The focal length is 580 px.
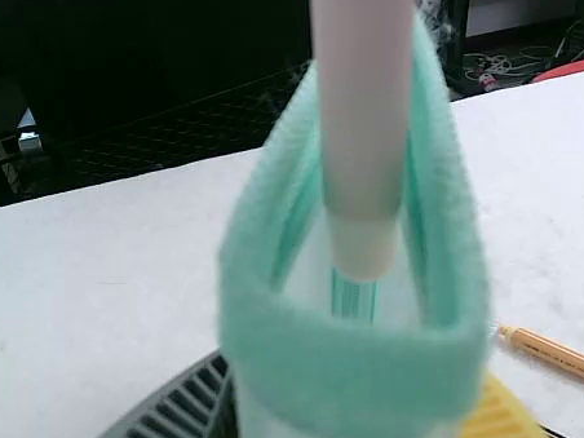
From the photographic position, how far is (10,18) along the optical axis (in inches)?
28.69

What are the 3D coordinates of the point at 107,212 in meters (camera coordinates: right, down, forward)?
(-0.144, -0.005, 0.457)

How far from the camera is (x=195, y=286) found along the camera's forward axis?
0.376 m

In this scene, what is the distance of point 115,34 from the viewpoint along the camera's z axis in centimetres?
77.4

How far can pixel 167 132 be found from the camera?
882mm

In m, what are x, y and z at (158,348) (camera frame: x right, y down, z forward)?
(-0.078, 0.075, 0.339)

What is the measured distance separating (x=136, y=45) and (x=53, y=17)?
105 millimetres

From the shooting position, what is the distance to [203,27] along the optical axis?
2.635ft

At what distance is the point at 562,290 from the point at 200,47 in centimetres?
61.7

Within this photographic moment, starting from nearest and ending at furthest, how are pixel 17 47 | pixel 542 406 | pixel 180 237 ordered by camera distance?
pixel 542 406
pixel 180 237
pixel 17 47

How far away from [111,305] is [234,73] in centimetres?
55.2

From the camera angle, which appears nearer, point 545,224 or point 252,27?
point 545,224

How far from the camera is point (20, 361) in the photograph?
1.134 feet

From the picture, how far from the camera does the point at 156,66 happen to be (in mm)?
818

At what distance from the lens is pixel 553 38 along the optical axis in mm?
2211

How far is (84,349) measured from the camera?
1.136 ft

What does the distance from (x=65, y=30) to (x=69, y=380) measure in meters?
0.563

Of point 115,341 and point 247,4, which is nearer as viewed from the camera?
point 115,341

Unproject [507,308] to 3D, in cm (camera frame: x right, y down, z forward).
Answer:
(13.0, 5.4, 35.1)

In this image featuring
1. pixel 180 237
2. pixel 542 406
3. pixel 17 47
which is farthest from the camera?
pixel 17 47

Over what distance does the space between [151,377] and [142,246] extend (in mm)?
121

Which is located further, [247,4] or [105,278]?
[247,4]

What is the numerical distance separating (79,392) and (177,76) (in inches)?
23.41
